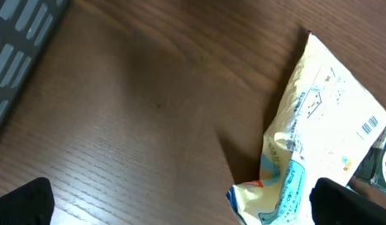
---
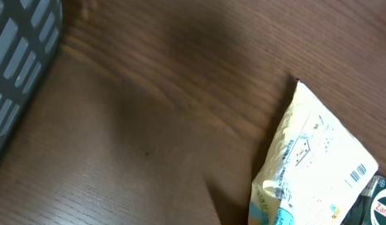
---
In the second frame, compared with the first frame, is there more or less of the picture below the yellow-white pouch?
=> less
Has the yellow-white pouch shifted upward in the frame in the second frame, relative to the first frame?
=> no
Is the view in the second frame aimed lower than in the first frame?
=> no
